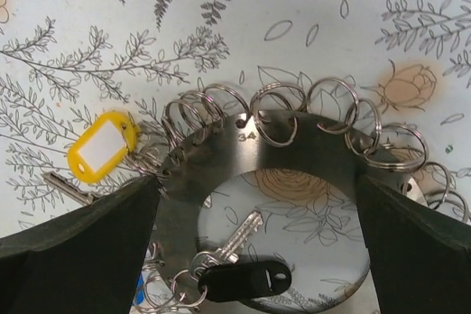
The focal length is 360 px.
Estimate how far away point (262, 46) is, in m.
0.143
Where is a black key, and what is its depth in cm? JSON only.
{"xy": [239, 281], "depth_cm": 18.1}
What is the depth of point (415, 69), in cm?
13.5
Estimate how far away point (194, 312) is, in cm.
20.2
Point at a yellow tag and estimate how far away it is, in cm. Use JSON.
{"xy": [101, 148], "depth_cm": 17.1}
